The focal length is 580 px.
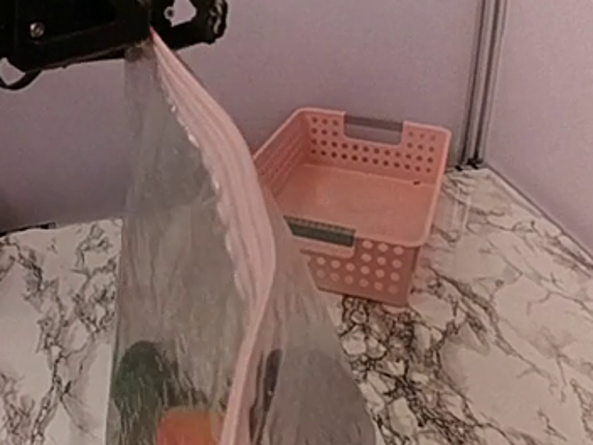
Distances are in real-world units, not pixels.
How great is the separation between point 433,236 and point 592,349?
0.233 m

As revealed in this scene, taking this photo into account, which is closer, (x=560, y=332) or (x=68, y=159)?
(x=560, y=332)

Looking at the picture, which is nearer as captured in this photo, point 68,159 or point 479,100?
point 68,159

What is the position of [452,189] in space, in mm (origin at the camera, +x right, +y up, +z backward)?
(214, 47, -780)

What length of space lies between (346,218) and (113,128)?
32.4cm

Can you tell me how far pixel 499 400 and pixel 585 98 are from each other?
41.3 centimetres

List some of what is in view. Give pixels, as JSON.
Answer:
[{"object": "zip strip", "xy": [255, 250]}]

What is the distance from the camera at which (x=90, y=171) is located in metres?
0.750

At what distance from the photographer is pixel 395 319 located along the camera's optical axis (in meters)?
0.551

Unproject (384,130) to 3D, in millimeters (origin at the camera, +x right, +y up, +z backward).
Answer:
(118, 123, -766)

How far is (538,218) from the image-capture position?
0.724m

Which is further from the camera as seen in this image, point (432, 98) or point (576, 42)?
point (432, 98)

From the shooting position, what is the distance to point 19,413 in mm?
432

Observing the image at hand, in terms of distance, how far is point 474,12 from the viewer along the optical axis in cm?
81.5

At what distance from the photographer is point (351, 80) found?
80.5cm

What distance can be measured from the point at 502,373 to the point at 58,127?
0.599m

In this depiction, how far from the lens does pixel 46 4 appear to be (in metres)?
0.218

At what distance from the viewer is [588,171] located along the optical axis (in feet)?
2.212
